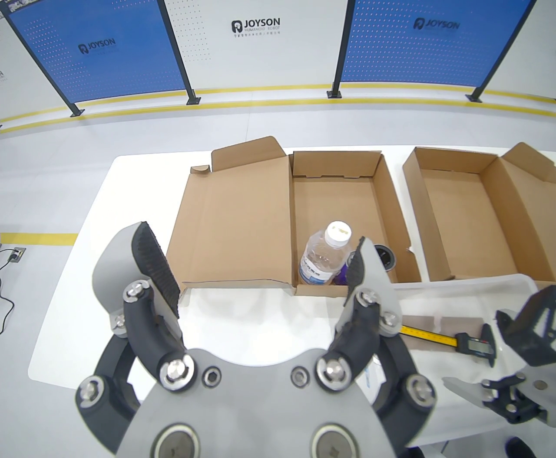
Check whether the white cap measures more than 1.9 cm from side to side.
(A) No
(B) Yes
(B) Yes
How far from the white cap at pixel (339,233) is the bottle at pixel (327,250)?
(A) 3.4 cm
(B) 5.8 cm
(A) 3.4 cm
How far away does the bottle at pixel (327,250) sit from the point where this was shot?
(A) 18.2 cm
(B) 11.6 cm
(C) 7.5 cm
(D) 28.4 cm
(D) 28.4 cm
